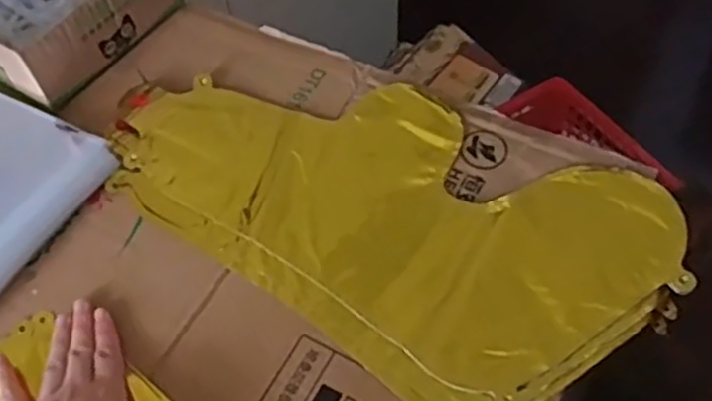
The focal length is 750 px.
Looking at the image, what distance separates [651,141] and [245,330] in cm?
176.4

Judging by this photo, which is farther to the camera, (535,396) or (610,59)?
(610,59)

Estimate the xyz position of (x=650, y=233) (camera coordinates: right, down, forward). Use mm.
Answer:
(213, 24, 550)

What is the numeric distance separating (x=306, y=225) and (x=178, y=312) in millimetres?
113

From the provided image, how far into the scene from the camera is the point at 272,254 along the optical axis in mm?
550

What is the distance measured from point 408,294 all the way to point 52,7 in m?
0.42

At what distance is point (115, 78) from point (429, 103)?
279 millimetres

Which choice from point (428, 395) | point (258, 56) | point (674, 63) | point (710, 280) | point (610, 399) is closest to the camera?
point (428, 395)

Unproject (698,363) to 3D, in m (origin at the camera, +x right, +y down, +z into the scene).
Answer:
(0.345, 0.165, 0.769)

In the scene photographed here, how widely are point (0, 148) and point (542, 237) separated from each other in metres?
0.44

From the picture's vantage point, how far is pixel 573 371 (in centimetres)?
50.6

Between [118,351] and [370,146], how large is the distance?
24.7cm

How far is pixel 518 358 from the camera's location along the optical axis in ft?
1.66

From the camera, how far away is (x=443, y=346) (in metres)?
0.51

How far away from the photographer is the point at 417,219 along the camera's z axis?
1.853 ft

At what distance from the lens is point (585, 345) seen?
515mm

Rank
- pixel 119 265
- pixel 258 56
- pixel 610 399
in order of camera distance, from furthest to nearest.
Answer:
pixel 610 399 → pixel 258 56 → pixel 119 265

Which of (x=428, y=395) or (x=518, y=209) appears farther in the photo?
(x=518, y=209)

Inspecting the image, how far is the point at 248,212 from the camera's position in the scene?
570 millimetres

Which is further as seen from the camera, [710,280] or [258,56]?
[710,280]

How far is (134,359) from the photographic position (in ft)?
1.68

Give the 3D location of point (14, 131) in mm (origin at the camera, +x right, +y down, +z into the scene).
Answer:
(-284, -57, 613)

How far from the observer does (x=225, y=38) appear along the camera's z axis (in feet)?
2.23
